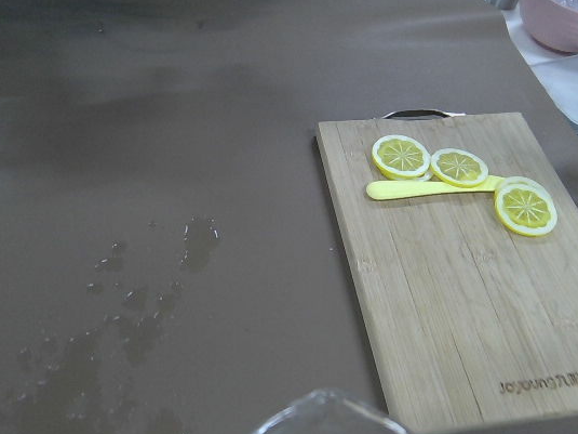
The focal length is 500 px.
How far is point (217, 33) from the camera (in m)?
0.645
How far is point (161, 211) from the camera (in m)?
0.475
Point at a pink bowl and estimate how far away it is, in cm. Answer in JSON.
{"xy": [565, 29], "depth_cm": 77.9}
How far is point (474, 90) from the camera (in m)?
0.614
